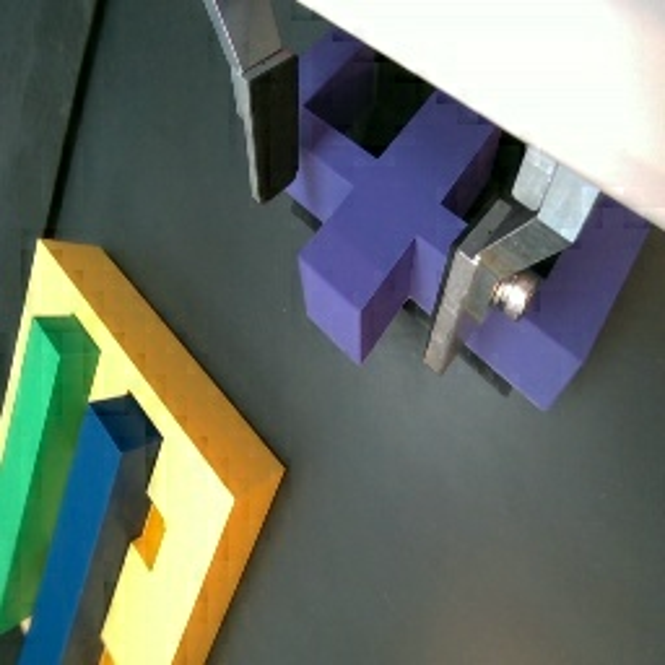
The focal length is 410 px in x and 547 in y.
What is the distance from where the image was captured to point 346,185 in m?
0.167

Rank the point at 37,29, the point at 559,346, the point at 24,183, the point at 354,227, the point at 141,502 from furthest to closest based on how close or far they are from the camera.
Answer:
the point at 24,183, the point at 37,29, the point at 141,502, the point at 354,227, the point at 559,346

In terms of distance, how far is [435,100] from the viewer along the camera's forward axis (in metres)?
0.181

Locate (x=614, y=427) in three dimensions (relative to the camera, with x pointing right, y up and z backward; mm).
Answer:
(133, -32, -185)

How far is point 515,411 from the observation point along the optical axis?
0.673 feet

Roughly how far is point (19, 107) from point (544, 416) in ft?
1.448

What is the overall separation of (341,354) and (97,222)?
257mm

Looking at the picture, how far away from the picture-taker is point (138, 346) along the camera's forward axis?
0.279 meters

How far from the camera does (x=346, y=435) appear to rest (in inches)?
9.87

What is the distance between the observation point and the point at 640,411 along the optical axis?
0.181 m

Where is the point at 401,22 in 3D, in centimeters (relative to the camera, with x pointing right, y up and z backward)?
(1.4, 4.4, -7.5)

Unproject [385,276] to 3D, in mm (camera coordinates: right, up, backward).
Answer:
(22, 16, -147)

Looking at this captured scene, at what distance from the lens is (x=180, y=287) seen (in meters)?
0.316

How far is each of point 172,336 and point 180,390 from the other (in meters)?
0.057

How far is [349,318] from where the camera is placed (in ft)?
0.493

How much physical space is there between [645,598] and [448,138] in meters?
0.177

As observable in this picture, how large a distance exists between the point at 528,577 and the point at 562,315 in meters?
0.121

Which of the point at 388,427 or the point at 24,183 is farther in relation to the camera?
the point at 24,183

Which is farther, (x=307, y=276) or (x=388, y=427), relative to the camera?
(x=388, y=427)

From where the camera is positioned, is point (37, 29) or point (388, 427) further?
point (37, 29)

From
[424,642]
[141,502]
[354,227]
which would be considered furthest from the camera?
[141,502]

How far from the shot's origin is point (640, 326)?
0.589 ft

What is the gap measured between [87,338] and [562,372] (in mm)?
284
